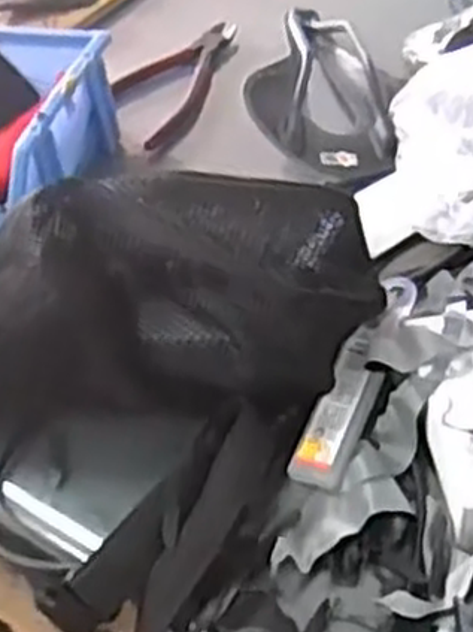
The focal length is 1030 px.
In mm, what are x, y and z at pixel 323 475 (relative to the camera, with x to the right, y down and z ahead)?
(42, 77, 505)

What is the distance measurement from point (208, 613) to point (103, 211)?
19.8 centimetres

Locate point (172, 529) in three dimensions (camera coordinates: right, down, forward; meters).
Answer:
(-0.029, 0.096, 0.477)

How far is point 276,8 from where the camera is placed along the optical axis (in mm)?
869

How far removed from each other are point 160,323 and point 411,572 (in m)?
0.170

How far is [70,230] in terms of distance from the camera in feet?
1.738

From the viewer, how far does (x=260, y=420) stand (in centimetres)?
49.0

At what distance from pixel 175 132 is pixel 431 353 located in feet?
1.060

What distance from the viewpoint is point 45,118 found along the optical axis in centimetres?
64.6

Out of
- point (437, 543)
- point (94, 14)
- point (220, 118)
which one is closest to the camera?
point (437, 543)

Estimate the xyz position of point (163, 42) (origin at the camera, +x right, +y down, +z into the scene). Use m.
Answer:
(-0.060, -0.225, 0.836)

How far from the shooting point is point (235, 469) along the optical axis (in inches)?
18.85

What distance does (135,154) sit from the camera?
2.458ft

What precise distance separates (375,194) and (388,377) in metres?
0.138

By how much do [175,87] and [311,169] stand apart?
167mm

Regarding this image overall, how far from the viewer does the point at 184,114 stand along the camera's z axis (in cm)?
76.8

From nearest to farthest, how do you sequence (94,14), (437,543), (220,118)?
1. (437,543)
2. (220,118)
3. (94,14)

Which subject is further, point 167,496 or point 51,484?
point 51,484

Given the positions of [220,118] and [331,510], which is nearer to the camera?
[331,510]

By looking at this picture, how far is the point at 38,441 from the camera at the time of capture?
55.4 cm

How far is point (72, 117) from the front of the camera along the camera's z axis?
2.255 ft

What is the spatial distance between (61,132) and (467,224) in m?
0.276
